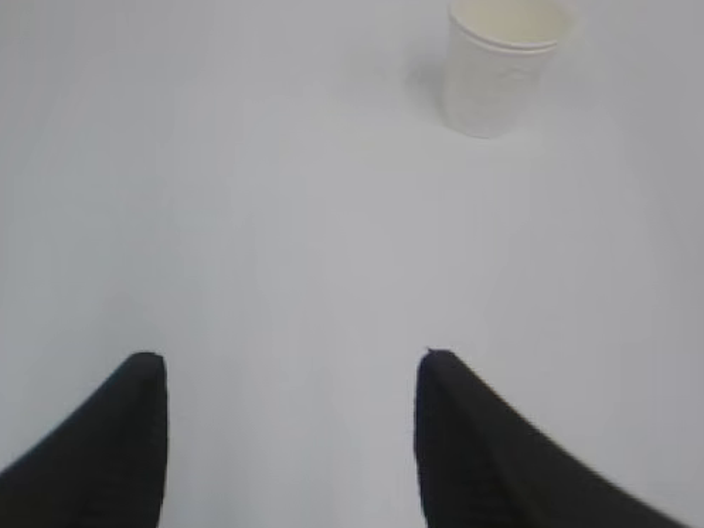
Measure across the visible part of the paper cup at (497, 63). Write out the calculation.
Real size ≈ 6.0 cm
Edge pixels: (447, 59), (544, 67)
Size in the image = √((544 − 447)² + (67 − 59)²) = 97 px
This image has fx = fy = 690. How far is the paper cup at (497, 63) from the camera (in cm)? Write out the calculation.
Depth = focal length × real size / size in the image = 690 × 6.0 / 97 = 42.7 cm
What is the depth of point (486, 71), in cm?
44.1
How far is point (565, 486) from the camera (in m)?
0.079
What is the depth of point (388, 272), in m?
0.416
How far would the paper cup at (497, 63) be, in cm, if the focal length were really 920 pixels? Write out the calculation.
Depth = focal length × real size / size in the image = 920 × 6.0 / 97 = 56.9 cm
